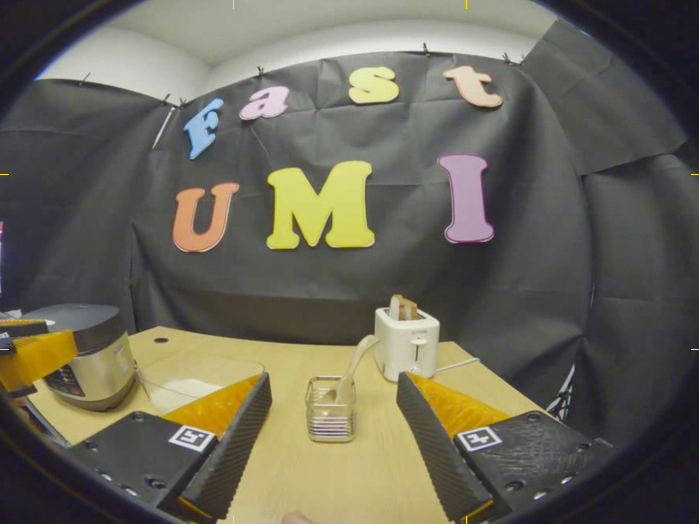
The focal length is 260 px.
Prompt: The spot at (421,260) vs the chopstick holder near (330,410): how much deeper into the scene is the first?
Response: 42.2 cm

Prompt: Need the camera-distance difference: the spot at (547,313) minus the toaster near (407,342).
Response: 13.6 cm

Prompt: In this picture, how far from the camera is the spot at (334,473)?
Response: 23.1 cm

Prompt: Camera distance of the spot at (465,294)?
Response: 72.0 cm

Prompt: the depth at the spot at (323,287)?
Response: 78.1 cm

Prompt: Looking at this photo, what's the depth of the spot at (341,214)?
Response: 77.8 cm

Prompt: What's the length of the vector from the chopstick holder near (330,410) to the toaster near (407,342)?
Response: 24.9 cm

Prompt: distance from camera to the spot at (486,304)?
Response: 70.3 cm

